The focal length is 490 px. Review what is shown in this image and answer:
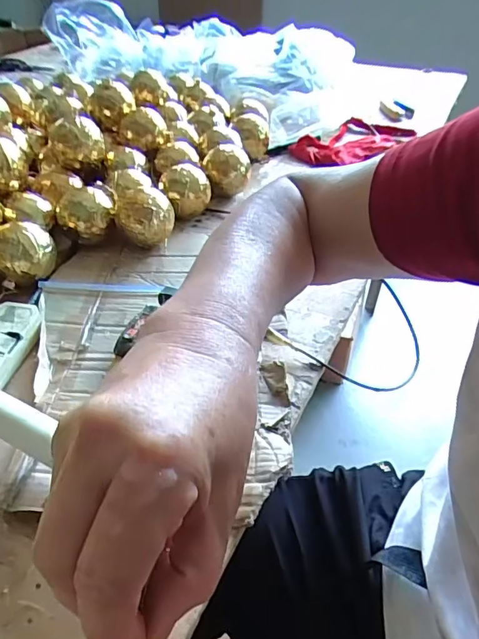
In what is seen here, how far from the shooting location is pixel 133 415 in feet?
0.505

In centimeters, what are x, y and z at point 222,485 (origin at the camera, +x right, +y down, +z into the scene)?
(-0.6, 6.0, 17.4)

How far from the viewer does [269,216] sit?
31.5 cm

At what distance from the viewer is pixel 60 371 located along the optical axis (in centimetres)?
49.4

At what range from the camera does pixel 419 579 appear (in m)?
0.337

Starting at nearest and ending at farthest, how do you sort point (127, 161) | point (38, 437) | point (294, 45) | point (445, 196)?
point (445, 196) → point (38, 437) → point (127, 161) → point (294, 45)

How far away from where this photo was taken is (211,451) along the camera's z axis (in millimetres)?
163

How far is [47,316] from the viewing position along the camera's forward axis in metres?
0.552

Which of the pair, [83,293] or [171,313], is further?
[83,293]

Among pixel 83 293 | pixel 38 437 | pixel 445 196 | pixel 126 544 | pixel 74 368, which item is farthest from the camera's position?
pixel 83 293

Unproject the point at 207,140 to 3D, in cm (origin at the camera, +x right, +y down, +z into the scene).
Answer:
(-5.4, -30.1, 81.9)

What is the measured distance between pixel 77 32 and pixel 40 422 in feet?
3.585

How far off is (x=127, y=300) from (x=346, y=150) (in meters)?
0.519

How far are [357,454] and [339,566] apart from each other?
784 mm

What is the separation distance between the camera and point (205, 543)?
0.177 metres

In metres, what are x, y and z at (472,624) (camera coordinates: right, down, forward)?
(0.141, 0.184, 0.293)

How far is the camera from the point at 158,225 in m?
0.623

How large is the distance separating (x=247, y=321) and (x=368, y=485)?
13.43 inches

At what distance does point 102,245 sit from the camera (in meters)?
0.666

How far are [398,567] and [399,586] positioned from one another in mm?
14

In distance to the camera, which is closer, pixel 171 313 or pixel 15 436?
pixel 171 313

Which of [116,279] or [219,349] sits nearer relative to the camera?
[219,349]

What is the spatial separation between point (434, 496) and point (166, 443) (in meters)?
0.296
